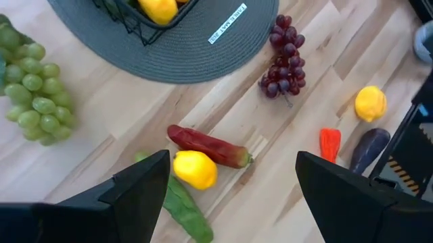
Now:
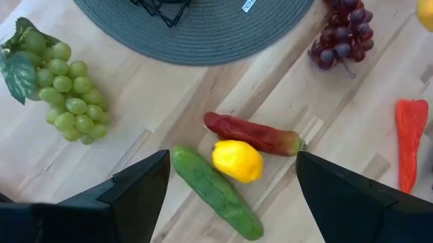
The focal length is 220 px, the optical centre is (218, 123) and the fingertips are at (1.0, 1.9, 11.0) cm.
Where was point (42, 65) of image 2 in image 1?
[12, 61]
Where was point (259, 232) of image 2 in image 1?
[209, 236]
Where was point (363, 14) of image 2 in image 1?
[298, 60]
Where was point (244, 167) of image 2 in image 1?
[202, 175]
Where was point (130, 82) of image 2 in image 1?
[100, 89]
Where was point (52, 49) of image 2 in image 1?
[26, 48]
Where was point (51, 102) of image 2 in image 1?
[15, 99]
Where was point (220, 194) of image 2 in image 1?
[178, 198]
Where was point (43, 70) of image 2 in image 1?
[13, 66]
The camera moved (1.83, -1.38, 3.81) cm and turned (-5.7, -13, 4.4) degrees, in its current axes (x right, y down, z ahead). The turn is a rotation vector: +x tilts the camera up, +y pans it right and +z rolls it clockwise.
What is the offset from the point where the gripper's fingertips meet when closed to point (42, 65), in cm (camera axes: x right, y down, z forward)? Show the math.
In image 1: (12, 61)
Lens distortion: small
Without the rotation = (12, 61) rotated by (5.7, 13, -4.4) degrees = (82, 61)
Parallax in x = 82 − 42 = 40 px
Pixels from centre = 82 − 218 = -136 px
Depth = (focal length × move right − pixels from centre × move ahead) ÷ parallax = (220 × 1.83 − (-136) × 3.81) ÷ 40 = (402.6 − (-518.16)) ÷ 40 = 920.76 ÷ 40 = 23.0 cm
Right of the camera ≈ -18.6 cm
Down from the camera ≈ -6.2 cm
Offset = (right, down, depth) − fingertips = (-18.6, -6.2, 23.0) − (1.0, 1.9, 11.0) = (-19.6, -8.1, 12.0) cm
Would the fingertips close on that exact spot? no
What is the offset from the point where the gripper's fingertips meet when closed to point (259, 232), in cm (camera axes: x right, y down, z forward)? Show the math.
In image 1: (209, 236)
Lens distortion: small
Without the rotation = (209, 236) rotated by (5.7, 13, -4.4) degrees = (266, 210)
Parallax in y = 210 − 232 = -22 px
Pixels from centre = 210 − 123 = 87 px
Depth = (focal length × move down − pixels from centre × move ahead) ÷ parallax = (220 × (-1.38) − 87 × 3.81) ÷ (-22) = (-303.6 − 331.47) ÷ (-22) = -635.07 ÷ (-22) = 28.9 cm
Right of the camera ≈ 5.5 cm
Down from the camera ≈ 14.5 cm
Offset = (right, down, depth) − fingertips = (5.5, 14.5, 28.9) − (1.0, 1.9, 11.0) = (4.5, 12.6, 17.9) cm
Would the fingertips close on that exact spot? no
